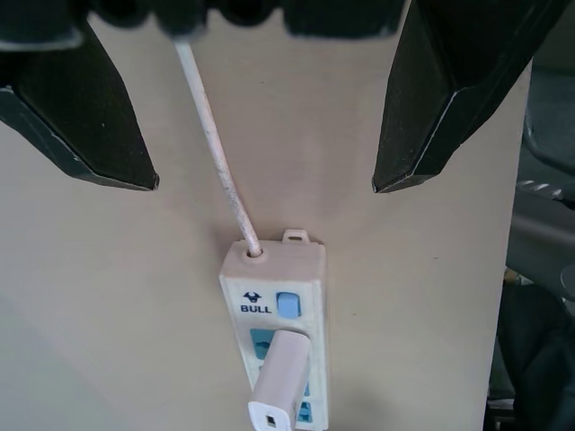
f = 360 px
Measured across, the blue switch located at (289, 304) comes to 0.5 inches.
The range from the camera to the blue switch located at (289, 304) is 7.5 inches.
